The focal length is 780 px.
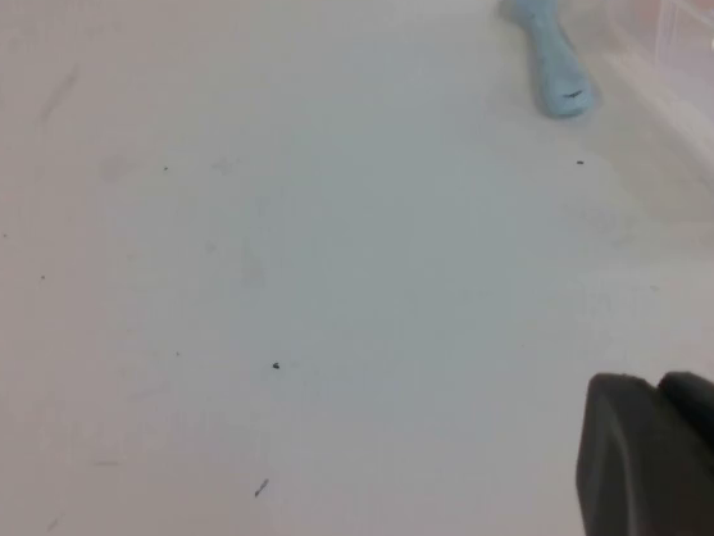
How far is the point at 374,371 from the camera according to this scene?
0.288 m

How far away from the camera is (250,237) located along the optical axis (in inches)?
14.22

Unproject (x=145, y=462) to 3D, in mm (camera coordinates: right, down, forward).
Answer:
(-74, 68, 274)

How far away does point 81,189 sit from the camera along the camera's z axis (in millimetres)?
416

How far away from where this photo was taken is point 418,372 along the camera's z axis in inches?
11.21

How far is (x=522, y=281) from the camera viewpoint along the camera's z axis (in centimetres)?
31.2

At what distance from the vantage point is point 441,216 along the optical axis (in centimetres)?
35.1

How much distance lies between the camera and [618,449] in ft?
0.295

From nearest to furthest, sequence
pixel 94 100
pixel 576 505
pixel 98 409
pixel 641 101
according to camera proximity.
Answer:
pixel 576 505 < pixel 98 409 < pixel 641 101 < pixel 94 100

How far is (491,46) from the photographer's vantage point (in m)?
0.465

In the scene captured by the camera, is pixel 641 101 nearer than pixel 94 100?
Yes

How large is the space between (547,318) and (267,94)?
24.5 centimetres

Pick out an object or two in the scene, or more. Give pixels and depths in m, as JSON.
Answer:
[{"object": "box", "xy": [686, 27], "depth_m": 0.364}]

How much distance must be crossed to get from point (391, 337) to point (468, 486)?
72 mm

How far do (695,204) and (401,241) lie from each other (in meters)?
0.124

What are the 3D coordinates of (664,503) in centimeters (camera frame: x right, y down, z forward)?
(3.0, 2.3, 7.7)

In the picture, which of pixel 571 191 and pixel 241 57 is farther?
pixel 241 57

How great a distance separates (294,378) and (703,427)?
8.21 inches
